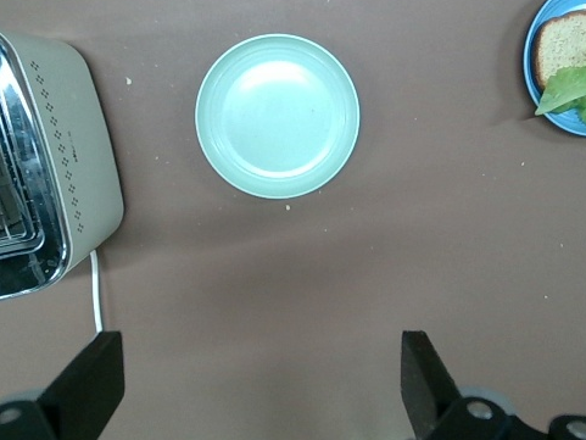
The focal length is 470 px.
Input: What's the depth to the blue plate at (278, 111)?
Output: 588 mm
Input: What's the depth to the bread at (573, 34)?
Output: 578 mm
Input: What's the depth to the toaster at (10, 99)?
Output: 402 mm
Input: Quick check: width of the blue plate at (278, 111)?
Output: 197 mm
